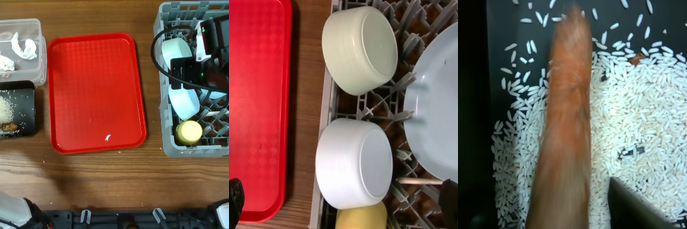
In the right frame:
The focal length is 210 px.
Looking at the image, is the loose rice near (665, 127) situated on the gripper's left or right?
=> right
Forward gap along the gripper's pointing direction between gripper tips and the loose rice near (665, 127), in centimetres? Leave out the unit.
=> 4.5
